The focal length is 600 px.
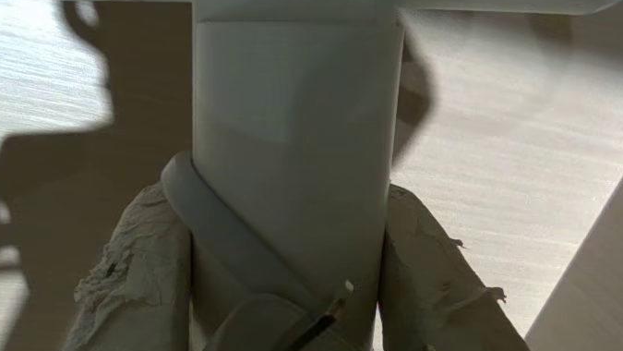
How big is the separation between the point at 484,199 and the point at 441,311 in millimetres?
105

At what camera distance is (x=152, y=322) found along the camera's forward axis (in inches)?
3.23

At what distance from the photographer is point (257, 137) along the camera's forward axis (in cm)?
9.8

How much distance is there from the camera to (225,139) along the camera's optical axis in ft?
0.330

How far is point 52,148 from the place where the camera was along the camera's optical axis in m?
0.154

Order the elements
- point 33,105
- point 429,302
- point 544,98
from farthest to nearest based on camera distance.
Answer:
point 544,98, point 33,105, point 429,302

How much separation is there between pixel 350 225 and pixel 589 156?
11.9 centimetres

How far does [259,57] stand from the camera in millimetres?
95

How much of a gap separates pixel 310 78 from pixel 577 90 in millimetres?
118

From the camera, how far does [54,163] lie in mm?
156

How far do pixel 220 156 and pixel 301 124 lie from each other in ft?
0.050

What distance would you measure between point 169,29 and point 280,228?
3.19 inches

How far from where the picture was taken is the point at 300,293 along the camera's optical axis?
9.7 cm

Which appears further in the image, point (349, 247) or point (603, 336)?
point (603, 336)

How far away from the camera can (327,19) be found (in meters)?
0.095

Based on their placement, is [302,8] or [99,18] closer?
[302,8]

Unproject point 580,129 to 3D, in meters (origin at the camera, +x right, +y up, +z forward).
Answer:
(0.078, 0.013, 0.190)

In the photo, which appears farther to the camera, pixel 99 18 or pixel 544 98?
pixel 544 98

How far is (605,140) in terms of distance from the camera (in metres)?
0.193

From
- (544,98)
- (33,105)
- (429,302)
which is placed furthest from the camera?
(544,98)

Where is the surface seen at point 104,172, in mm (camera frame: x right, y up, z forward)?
(-58, 1, 162)

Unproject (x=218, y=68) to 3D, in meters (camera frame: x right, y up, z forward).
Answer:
(-0.016, 0.017, 0.098)
